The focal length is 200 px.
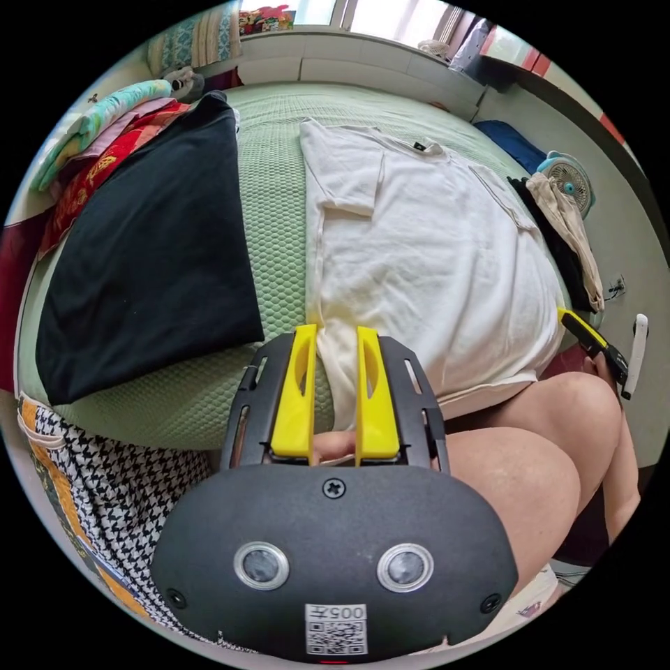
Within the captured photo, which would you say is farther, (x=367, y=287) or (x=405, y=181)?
(x=405, y=181)

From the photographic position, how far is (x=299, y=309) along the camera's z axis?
17.3cm

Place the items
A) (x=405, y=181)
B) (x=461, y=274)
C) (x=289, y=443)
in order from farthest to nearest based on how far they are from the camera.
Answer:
(x=405, y=181) → (x=461, y=274) → (x=289, y=443)

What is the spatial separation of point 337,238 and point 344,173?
0.115m

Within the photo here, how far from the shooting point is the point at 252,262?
0.563 feet

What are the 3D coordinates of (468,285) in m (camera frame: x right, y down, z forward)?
(0.155, -0.064, 0.197)

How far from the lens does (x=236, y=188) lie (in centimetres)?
14.4

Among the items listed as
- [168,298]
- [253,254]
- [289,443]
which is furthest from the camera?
[253,254]

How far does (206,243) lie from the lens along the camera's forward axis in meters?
0.139

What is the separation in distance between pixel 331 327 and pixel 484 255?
0.773 ft

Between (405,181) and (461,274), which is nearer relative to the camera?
(461,274)

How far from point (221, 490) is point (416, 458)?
6.5 cm

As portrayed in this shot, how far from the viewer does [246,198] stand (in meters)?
0.182

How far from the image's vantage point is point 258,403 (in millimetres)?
75

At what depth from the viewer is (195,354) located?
0.132 meters

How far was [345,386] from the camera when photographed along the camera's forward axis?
6.47 inches

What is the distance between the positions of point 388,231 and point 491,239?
0.189 m

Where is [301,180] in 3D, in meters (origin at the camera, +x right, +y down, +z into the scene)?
(-0.047, -0.200, 0.198)

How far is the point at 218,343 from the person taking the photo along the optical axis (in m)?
0.138

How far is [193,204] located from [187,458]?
0.557 m

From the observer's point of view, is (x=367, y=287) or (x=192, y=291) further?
(x=367, y=287)

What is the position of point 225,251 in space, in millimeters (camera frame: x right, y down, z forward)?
(-99, -76, 145)

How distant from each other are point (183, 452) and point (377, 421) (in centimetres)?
55.8
